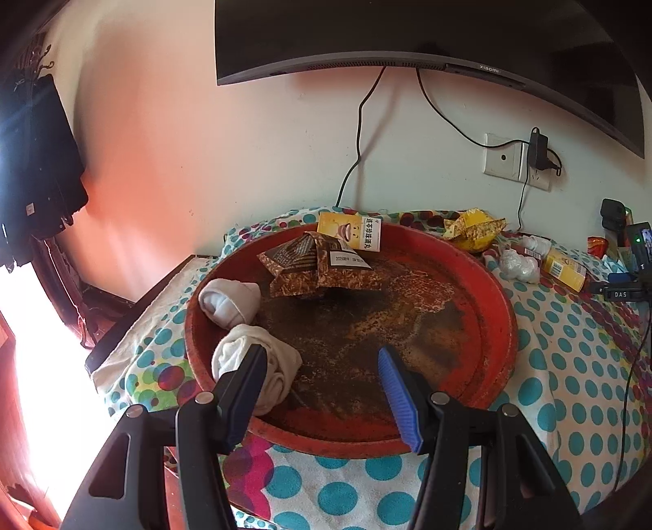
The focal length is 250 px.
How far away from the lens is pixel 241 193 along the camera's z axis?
1.866 feet

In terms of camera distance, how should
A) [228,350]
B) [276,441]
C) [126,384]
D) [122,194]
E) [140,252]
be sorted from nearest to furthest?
[276,441] < [228,350] < [126,384] < [122,194] < [140,252]

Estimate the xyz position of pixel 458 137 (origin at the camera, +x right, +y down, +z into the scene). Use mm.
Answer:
(260, -274, 367)

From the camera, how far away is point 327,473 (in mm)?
127

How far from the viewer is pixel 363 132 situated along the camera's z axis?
420mm

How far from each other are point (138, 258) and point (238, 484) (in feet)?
3.494

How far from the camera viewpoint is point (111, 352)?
0.375m

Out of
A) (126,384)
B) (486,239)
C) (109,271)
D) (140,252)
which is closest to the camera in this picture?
(126,384)

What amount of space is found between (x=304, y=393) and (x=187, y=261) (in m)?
0.651

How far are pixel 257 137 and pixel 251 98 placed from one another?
96 millimetres

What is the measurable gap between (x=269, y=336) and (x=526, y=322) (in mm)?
243

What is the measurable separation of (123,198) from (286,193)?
711mm

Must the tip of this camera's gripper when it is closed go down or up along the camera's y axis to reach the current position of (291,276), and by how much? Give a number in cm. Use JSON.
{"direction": "up", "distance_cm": 3.9}

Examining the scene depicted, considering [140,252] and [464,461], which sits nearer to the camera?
[464,461]

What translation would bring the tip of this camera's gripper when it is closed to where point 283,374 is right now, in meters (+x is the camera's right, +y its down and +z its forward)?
(-0.025, 0.027, 0.027)

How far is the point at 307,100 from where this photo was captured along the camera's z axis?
40.7 cm

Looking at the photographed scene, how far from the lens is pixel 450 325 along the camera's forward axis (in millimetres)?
230

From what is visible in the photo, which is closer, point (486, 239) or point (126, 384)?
point (126, 384)

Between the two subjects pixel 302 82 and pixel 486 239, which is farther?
pixel 302 82

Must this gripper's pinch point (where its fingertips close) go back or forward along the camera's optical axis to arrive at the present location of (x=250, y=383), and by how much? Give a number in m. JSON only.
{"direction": "back", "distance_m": 0.041}

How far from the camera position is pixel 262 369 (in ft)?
0.349

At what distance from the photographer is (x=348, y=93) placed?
38.1 cm

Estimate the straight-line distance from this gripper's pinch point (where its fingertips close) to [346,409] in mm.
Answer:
72

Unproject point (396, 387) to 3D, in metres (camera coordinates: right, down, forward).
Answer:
(0.030, 0.042, 0.090)

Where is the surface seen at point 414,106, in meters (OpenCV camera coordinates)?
(0.174, -0.326, 0.361)

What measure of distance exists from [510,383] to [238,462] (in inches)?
8.89

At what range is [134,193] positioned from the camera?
66.8 centimetres
